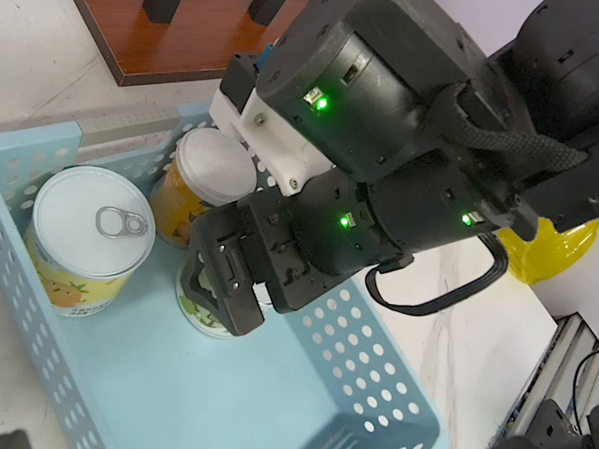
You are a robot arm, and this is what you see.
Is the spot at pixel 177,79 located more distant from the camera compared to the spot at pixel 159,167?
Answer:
yes
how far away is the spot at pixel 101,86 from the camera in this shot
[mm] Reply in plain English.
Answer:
Around 423 millimetres.
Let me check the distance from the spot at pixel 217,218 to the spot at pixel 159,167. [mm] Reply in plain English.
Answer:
Looks like 144 millimetres.
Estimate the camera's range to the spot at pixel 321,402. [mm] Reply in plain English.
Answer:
Roughly 403 millimetres from the viewpoint.
